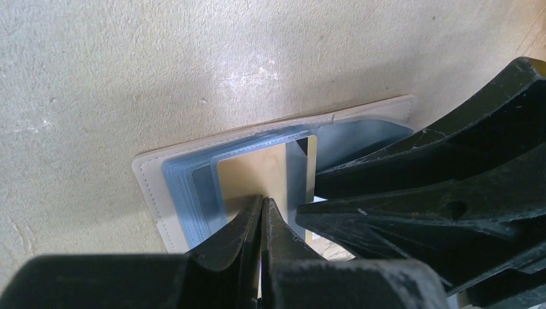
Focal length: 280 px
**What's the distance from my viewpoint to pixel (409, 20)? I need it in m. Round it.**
About 0.14 meters from the camera.

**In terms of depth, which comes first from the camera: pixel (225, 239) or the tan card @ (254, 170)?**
pixel (225, 239)

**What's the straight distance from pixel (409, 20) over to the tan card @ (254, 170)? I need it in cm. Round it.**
Estimated: 11 centimeters.

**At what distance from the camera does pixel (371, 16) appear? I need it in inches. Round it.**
Depth: 5 inches.

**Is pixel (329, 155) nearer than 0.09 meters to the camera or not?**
No

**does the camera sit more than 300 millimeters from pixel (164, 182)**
No

